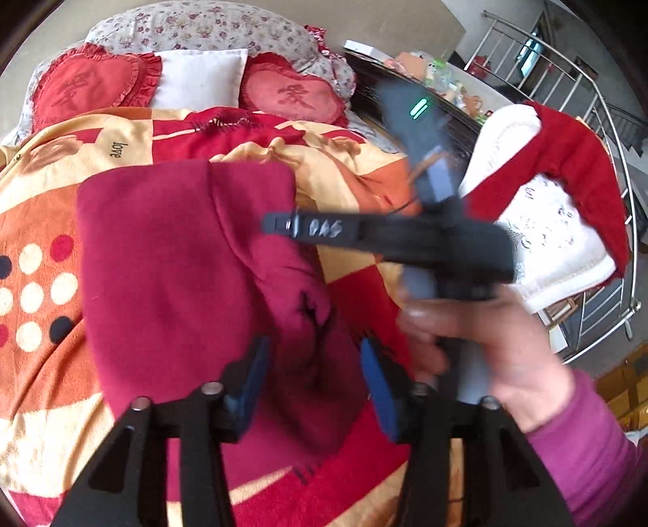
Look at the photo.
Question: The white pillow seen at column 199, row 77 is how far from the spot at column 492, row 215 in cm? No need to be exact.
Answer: It's about 84 cm.

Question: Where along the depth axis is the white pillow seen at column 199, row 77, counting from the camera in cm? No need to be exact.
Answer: Close to 46 cm.

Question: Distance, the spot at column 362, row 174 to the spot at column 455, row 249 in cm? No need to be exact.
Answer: Roughly 48 cm in a straight line.

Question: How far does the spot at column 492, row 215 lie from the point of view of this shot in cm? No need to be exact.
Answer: 47 cm, roughly.

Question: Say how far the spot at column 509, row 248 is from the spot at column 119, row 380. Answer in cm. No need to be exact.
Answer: The distance is about 20 cm.

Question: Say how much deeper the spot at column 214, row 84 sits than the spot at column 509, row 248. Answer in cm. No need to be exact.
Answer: 42 cm more distance.

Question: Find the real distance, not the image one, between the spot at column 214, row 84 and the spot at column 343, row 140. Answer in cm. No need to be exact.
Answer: The distance is about 41 cm.

